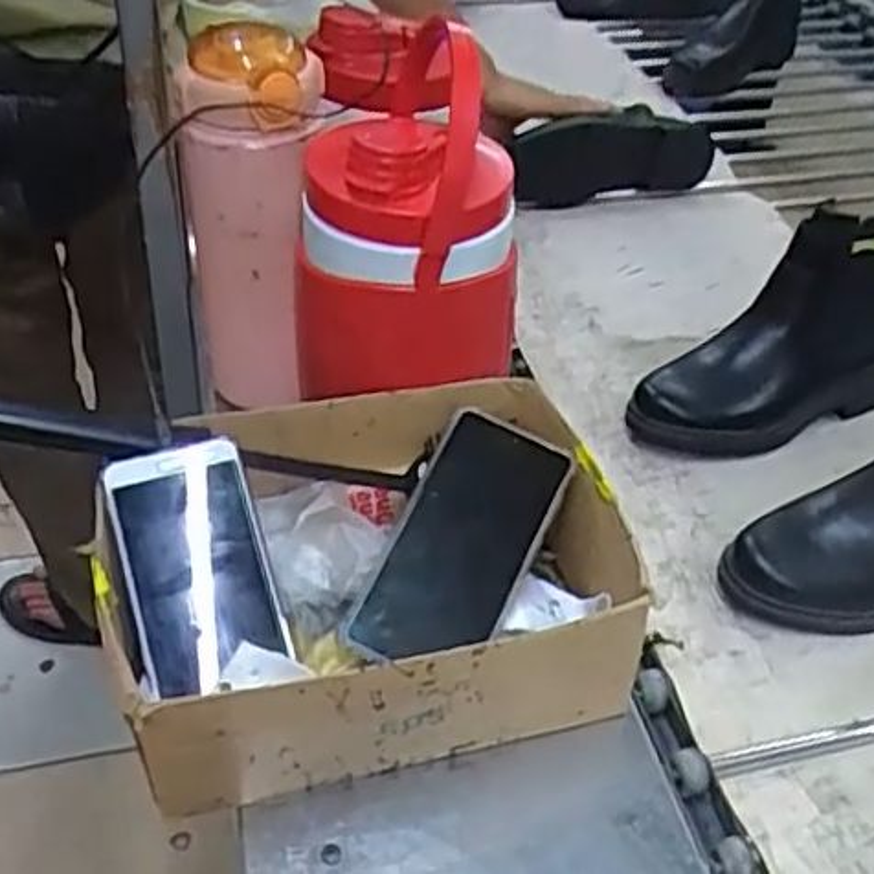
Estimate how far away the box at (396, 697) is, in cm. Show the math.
Edges: (103, 639), (624, 516)
Actual span ≈ 31.2 cm
Span in pixels = √((624 - 103)² + (639 - 516)²) = 535 px
Focal length ≈ 1040 px
Distance = focal length × actual span / span in pixels = 1040 × 31.2 / 535 = 60.7 cm
